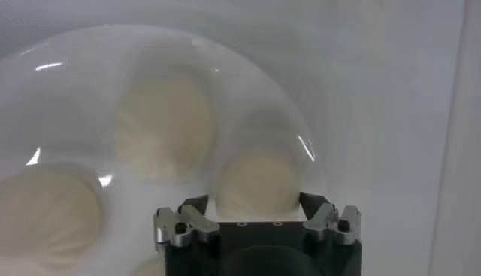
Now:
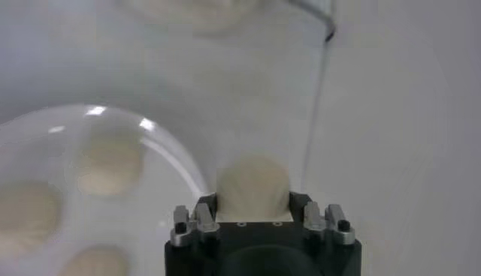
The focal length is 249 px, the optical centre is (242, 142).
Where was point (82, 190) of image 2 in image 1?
[129, 173]
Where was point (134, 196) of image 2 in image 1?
[207, 177]
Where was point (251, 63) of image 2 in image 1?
out of view
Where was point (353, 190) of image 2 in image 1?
out of view
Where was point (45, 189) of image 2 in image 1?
[76, 176]
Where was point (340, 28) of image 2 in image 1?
out of view
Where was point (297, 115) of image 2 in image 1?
[441, 30]
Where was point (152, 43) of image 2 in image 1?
out of view
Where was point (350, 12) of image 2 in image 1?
out of view
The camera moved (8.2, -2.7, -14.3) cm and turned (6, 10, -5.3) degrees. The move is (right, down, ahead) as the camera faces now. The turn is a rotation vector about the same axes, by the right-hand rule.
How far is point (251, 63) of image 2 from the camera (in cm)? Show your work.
In image 1: out of view, so can't triangulate
Depth by eye ≈ 43.6 cm
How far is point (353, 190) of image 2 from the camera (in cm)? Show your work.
In image 1: out of view, so can't triangulate
Depth by eye ≈ 54.0 cm
